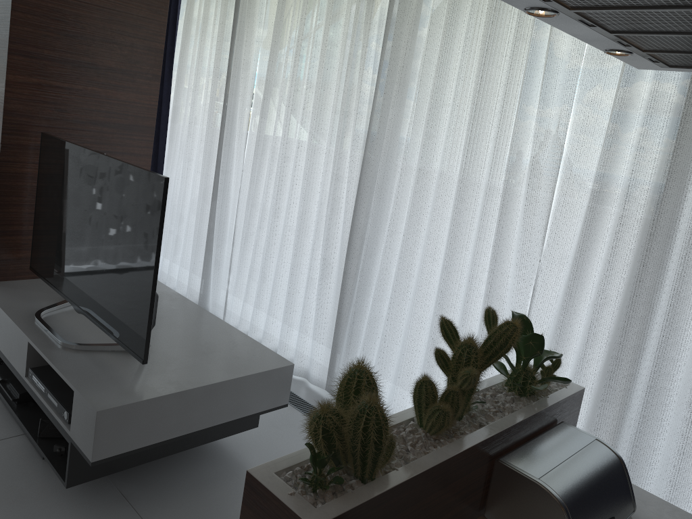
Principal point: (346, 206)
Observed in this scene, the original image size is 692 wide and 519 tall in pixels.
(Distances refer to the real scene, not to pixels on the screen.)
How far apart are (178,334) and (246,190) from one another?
4.86ft

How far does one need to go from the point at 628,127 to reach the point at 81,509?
2.53 m

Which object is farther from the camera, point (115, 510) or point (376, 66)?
point (376, 66)

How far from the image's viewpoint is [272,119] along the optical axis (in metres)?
3.85

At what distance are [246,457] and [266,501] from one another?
6.19 feet

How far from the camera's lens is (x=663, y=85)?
2211 mm

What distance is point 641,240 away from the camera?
2.24 metres

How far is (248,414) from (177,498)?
1.36 ft

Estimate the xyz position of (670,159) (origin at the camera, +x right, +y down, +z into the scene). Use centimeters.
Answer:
(116, -17, 214)

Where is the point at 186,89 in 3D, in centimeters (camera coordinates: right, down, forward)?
(-122, -90, 459)

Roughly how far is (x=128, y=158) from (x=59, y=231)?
73cm

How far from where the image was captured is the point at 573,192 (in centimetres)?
244

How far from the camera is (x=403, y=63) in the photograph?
2985 millimetres

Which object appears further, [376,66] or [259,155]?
[259,155]

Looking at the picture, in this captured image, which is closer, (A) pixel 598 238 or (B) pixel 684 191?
(B) pixel 684 191

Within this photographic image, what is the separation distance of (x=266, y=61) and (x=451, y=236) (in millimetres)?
1834

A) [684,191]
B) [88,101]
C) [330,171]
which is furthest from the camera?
[330,171]

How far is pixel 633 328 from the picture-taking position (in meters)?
2.25

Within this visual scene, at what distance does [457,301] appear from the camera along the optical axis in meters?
2.85

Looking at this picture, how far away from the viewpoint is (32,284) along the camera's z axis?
10.1 ft

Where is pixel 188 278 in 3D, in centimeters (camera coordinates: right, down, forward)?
(-121, 56, 457)

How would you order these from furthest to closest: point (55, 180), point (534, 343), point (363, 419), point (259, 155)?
point (259, 155), point (55, 180), point (534, 343), point (363, 419)

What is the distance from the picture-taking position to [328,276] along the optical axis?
3.46 metres
